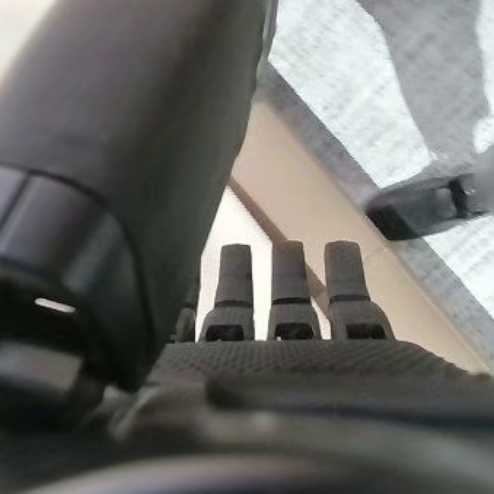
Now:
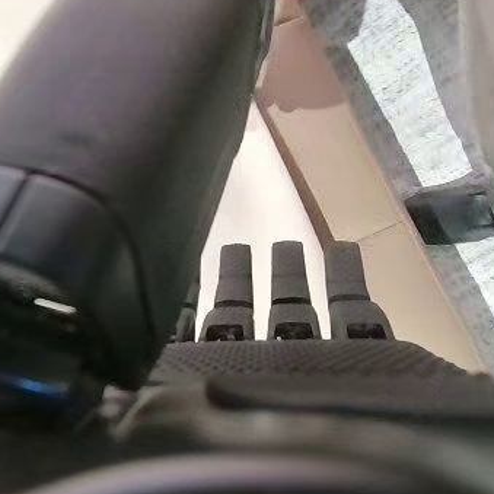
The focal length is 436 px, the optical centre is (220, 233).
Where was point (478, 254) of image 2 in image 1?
[452, 247]
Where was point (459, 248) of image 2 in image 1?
[433, 245]
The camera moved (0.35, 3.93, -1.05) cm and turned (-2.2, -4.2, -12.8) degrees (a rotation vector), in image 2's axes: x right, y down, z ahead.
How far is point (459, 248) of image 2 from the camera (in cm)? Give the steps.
Same point in image 1: (433, 245)
Lens distortion: small
Without the rotation = (433, 245) rotated by (2.2, 4.2, 12.8) degrees = (467, 281)
Parallax in y = 281 − 248 = 33 px
Pixels from centre = 281 − 233 = 48 px
Depth = (focal length × move down − pixels from centre × move ahead) / parallax = (436 × 3.93 − 48 × (-1.05)) / 33 = (1713.48 − (-50.4)) / 33 = 1763.88 / 33 = 53.5 cm
